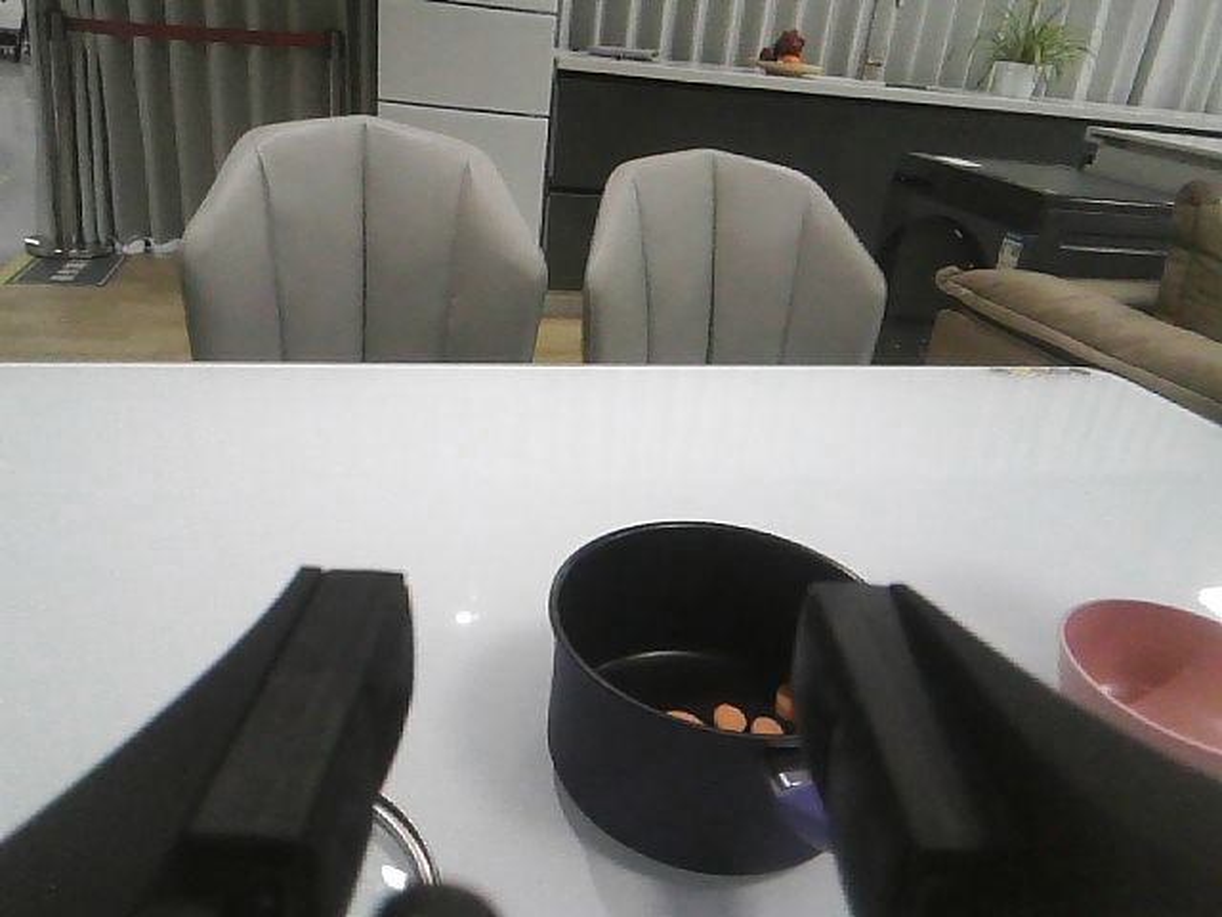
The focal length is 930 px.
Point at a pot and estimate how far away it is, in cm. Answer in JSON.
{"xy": [673, 612], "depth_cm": 52.7}
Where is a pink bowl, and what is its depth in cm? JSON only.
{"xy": [1138, 660], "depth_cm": 53.6}
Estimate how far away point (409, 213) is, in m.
1.316
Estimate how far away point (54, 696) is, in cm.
47.0
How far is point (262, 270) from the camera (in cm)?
123.6
